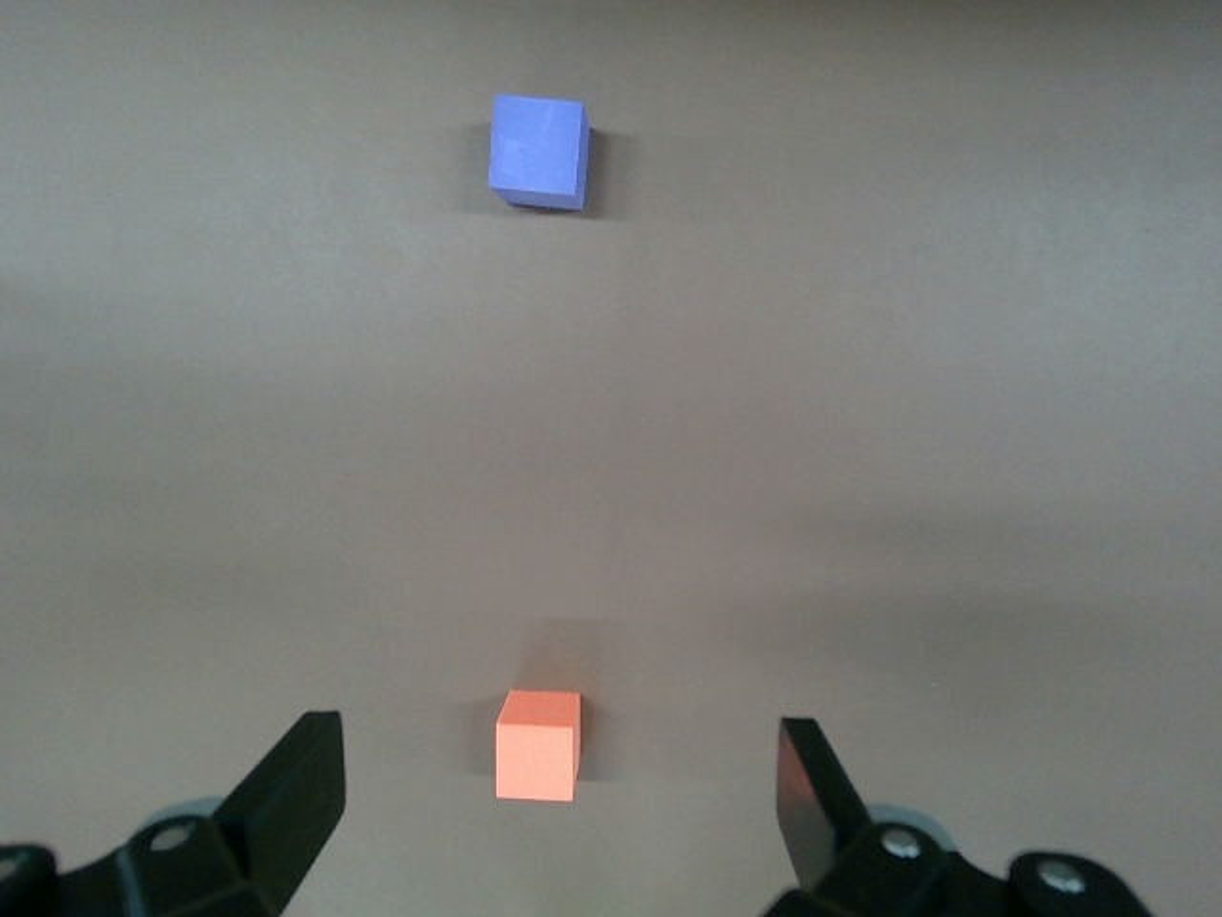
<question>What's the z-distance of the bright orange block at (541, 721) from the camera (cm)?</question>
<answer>I'd say 57.8 cm.</answer>
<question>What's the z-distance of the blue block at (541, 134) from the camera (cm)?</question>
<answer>I'd say 49.1 cm.</answer>
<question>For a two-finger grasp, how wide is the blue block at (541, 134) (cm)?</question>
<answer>Looks like 6.4 cm.</answer>
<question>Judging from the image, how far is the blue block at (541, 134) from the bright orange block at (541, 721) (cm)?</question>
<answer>They're about 43.1 cm apart.</answer>
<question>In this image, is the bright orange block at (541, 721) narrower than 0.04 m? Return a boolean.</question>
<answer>false</answer>
